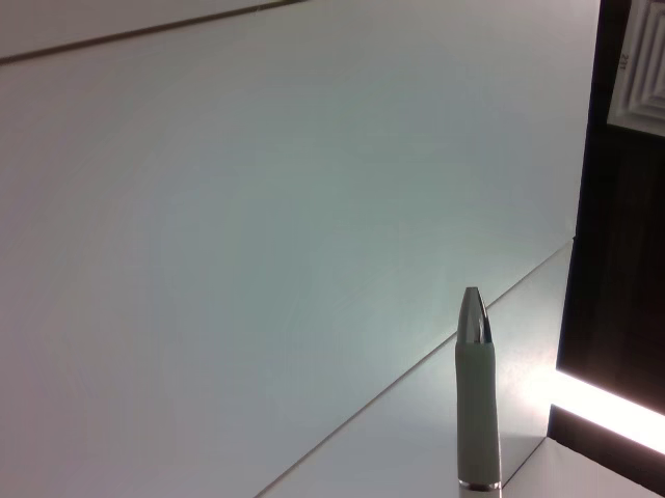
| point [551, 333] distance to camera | 104.1 cm |
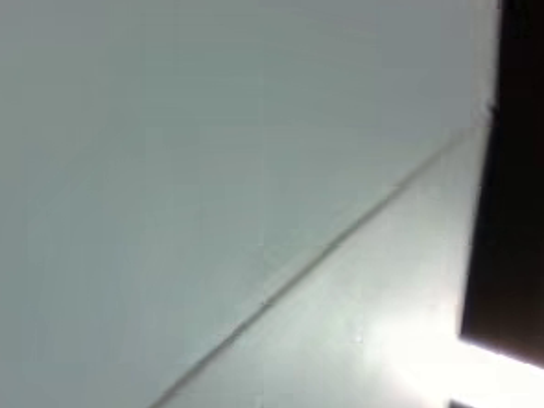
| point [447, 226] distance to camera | 102.4 cm |
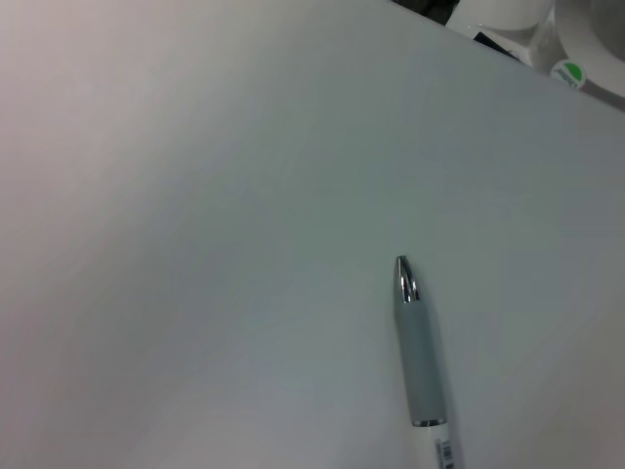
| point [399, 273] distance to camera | 21.1 cm |
